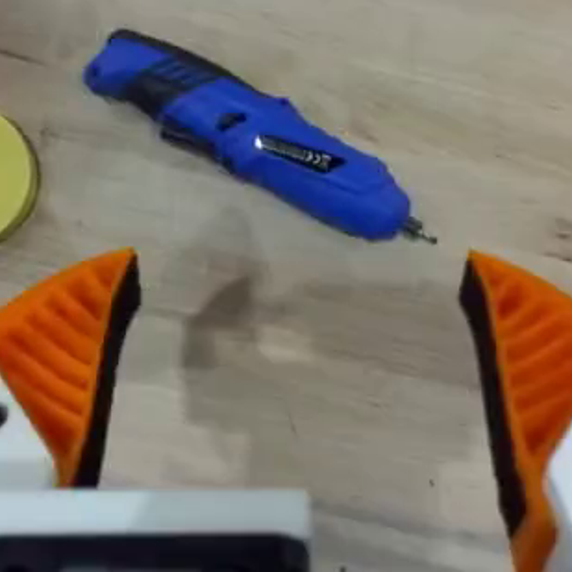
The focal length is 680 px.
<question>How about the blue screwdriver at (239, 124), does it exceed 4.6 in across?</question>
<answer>No</answer>
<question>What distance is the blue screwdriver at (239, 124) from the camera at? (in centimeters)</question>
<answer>38.1 cm</answer>
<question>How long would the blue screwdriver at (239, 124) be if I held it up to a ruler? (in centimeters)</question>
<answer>21.5 cm</answer>
